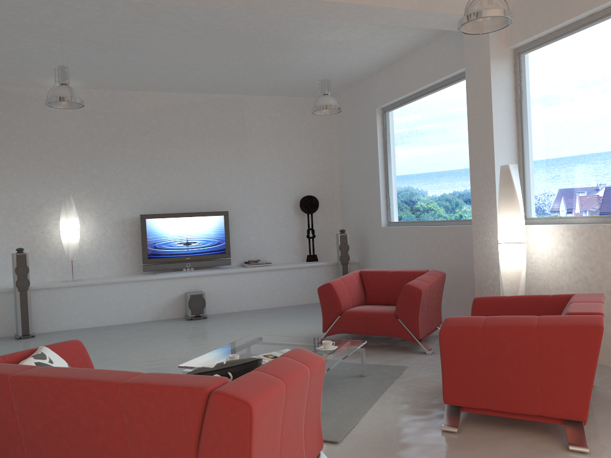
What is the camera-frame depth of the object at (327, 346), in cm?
431.2
